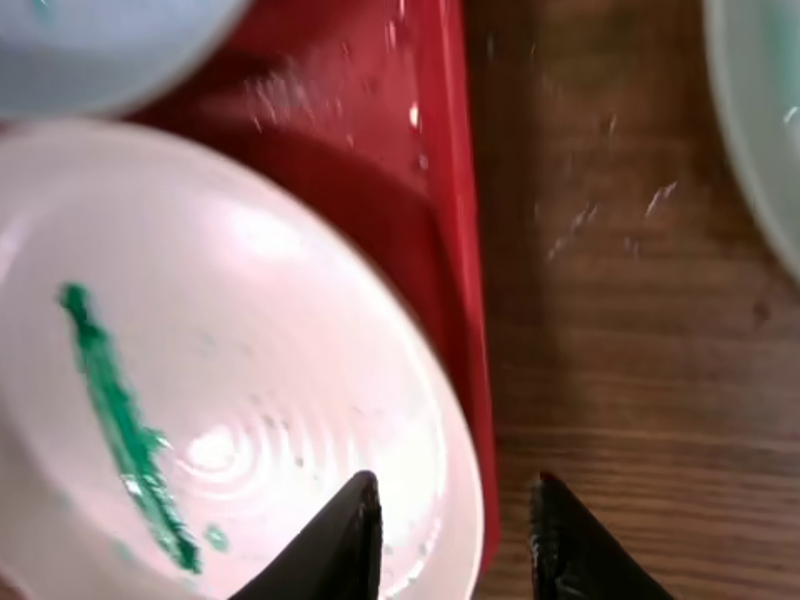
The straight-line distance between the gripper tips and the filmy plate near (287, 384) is 7.7cm.
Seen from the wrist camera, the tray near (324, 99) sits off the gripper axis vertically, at 6.1cm up.
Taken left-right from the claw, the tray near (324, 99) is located 3.1cm to the left.
